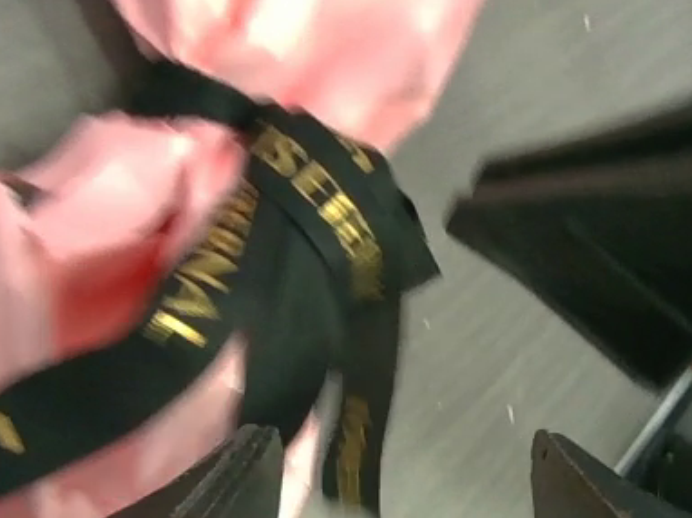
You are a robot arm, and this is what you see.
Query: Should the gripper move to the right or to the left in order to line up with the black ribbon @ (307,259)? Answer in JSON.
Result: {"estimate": "left"}
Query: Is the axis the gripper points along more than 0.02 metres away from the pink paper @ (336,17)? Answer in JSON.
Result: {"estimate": true}
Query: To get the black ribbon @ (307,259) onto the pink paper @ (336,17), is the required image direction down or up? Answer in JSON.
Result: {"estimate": "up"}
